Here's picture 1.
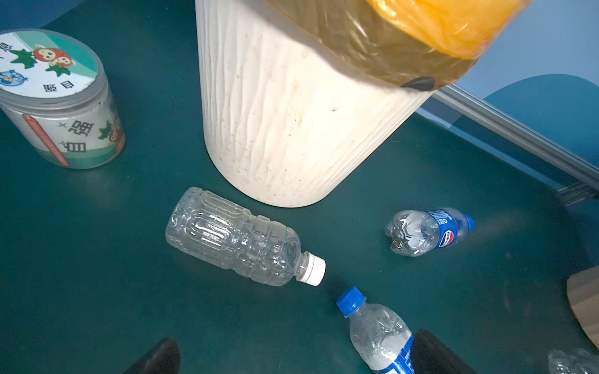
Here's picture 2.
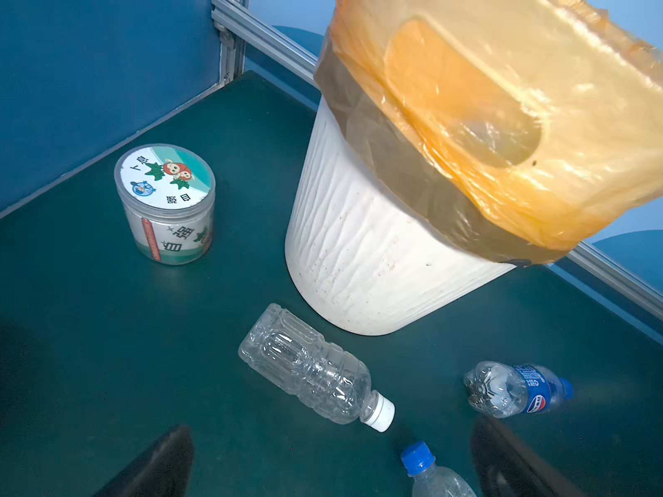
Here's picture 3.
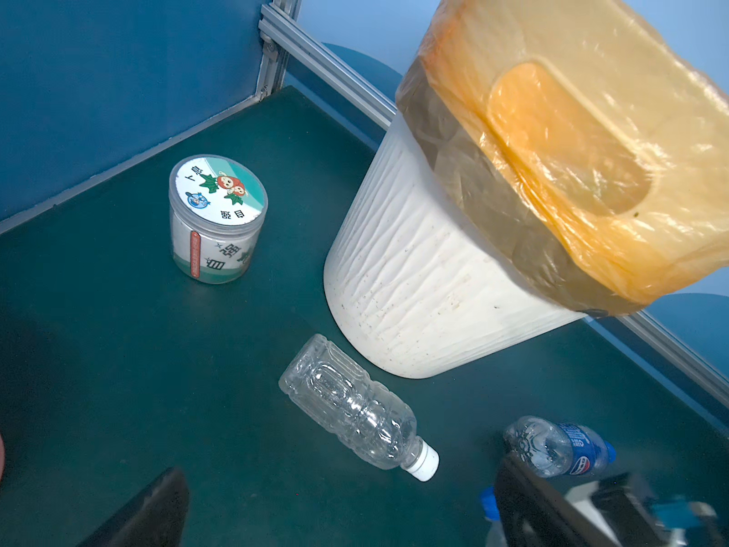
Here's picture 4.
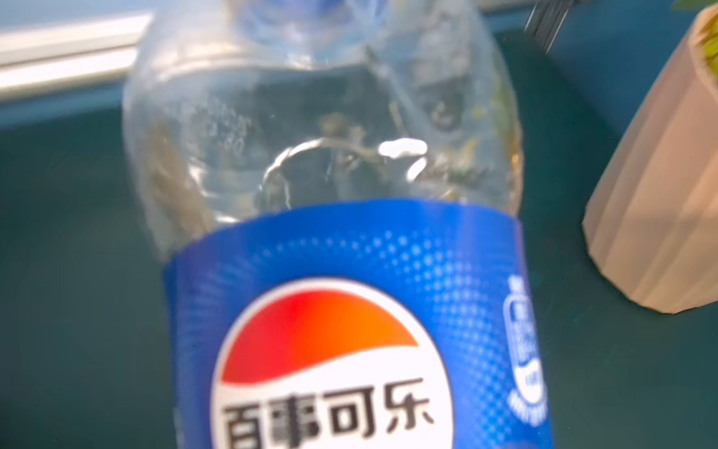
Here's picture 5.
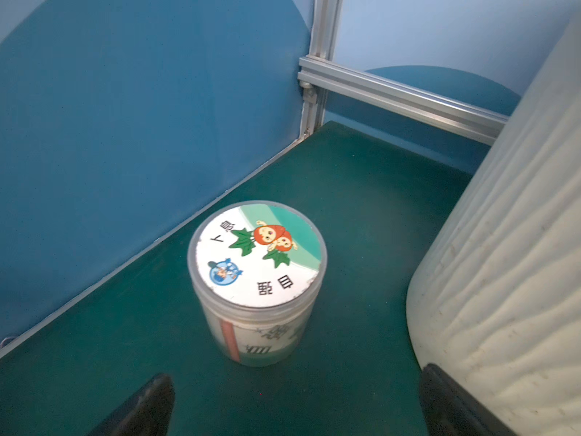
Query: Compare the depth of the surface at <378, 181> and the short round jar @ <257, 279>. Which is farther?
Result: The surface at <378, 181>.
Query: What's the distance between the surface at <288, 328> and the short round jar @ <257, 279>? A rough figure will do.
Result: 33 millimetres.
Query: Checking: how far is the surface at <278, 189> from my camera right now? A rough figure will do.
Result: 321 millimetres.
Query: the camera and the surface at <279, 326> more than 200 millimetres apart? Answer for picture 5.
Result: No.
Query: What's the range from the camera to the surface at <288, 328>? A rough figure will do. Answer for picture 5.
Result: 137 millimetres.
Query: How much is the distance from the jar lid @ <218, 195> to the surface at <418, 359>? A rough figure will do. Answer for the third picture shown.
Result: 240 millimetres.
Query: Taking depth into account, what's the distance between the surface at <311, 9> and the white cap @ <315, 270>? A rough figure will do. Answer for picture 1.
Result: 200 millimetres.
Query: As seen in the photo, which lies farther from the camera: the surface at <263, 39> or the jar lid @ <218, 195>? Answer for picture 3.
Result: The surface at <263, 39>.
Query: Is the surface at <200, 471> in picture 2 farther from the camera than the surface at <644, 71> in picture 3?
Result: Yes.
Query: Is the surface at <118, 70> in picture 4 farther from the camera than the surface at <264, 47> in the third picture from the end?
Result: No.
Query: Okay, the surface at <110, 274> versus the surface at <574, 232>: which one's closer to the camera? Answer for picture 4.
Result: The surface at <110, 274>.
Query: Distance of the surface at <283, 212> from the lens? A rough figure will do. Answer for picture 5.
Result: 167 millimetres.
